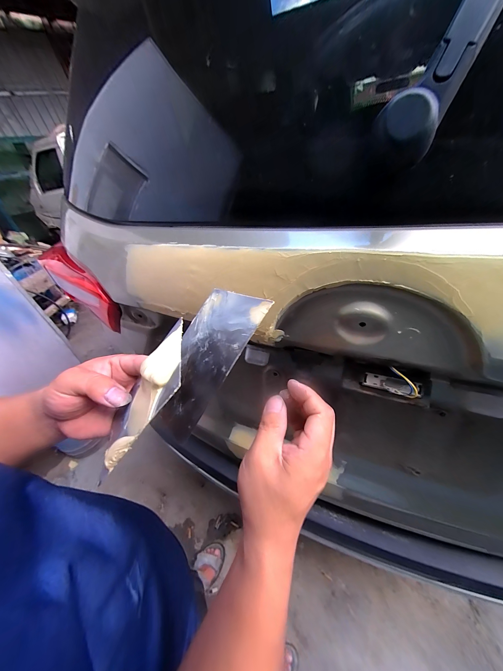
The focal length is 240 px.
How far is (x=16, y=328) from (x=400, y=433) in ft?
5.527

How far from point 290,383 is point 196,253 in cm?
18.9

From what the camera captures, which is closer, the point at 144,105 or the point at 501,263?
the point at 501,263

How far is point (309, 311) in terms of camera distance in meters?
0.258

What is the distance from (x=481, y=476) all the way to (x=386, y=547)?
28.3 cm

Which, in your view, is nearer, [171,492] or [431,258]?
[431,258]

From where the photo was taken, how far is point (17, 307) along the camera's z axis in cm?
125.3

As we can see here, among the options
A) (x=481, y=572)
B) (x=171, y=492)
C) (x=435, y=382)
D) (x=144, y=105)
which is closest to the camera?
(x=435, y=382)

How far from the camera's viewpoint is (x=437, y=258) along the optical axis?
0.621ft

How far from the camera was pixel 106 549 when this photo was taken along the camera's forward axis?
23.4cm

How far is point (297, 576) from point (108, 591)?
1.087 m

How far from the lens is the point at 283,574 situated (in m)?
0.173

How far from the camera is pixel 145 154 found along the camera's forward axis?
932 mm

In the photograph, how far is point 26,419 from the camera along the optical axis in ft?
0.827

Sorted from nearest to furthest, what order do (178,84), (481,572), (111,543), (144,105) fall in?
(111,543)
(481,572)
(178,84)
(144,105)

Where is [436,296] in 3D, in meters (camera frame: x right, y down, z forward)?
(0.157, -0.032, 0.198)

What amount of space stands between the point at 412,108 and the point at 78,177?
48.18 inches

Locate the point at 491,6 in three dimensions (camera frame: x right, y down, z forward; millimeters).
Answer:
(141, -193, 139)

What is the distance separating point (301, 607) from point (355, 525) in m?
0.734

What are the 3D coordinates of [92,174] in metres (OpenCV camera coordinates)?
(-0.614, -0.621, 0.943)

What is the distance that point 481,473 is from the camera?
12.35 inches

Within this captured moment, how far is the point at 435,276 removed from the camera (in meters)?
0.192

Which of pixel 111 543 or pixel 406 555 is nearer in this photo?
pixel 111 543
